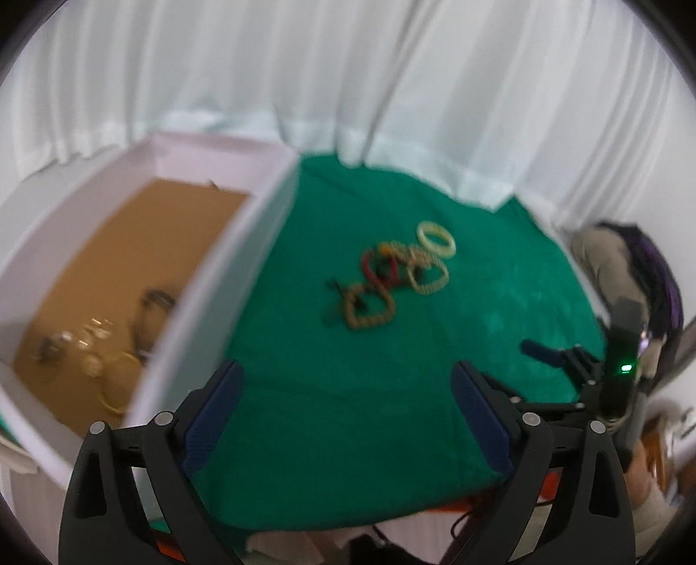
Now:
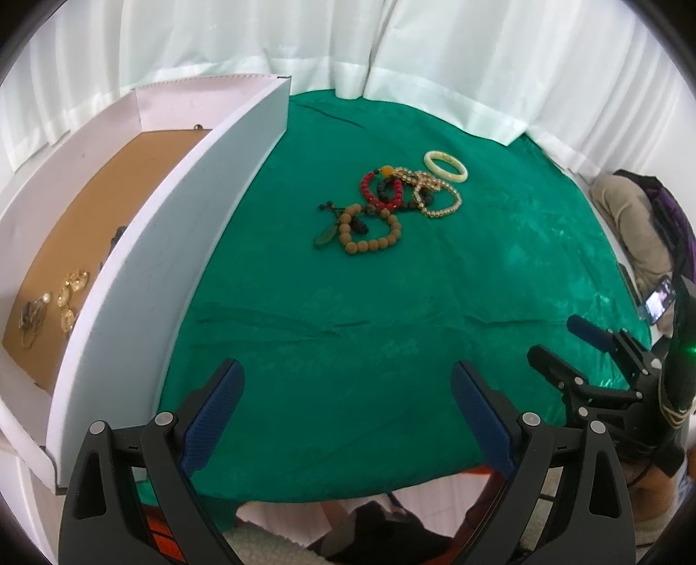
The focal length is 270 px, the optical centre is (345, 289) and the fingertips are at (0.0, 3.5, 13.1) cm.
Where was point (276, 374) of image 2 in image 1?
[293, 428]
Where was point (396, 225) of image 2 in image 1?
[392, 303]
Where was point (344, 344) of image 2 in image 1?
[348, 406]
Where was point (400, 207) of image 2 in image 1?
[395, 285]
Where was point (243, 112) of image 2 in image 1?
[262, 186]
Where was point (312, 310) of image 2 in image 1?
[322, 378]
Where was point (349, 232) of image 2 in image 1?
[352, 310]
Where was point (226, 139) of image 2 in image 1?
[247, 213]
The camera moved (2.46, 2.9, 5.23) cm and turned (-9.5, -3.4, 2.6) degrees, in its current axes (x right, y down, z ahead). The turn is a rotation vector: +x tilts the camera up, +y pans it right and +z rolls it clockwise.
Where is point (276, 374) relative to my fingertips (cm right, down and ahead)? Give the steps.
Match in image 1: (293, 428)
Lens distortion: large, but it mostly cancels out here
Corrected for the turn = (293, 428) rotated by (9.5, 3.4, -2.6) degrees = (317, 376)
Shift in x = 317 - 276 = 41 px
Pixels from centre = 317 - 345 = -28 px
Depth = (focal length × move right - pixels from centre × move ahead) / shift = (270 × 2.46 - (-28) × 5.23) / 41 = (664.2 - (-146.44)) / 41 = 810.64 / 41 = 19.8 cm
Right of the camera ≈ -5.3 cm
Down from the camera ≈ 6.6 cm
From the fingertips = (right, down, depth) - fingertips = (-5.3, 6.6, 19.8) - (0.0, 3.5, 13.1) = (-5.3, 3.1, 6.7) cm
Between the fingers? no
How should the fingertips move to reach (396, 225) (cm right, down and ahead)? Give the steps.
Match in image 1: (392, 303)
Lens distortion: too large to triangulate
Depth by eye ≈ 29.2 cm
Right of the camera ≈ 5.7 cm
Down from the camera ≈ -7.2 cm
From the fingertips = (right, down, depth) - fingertips = (5.7, -7.2, 29.2) - (0.0, 3.5, 13.1) = (5.7, -10.7, 16.1) cm
Between the fingers? no
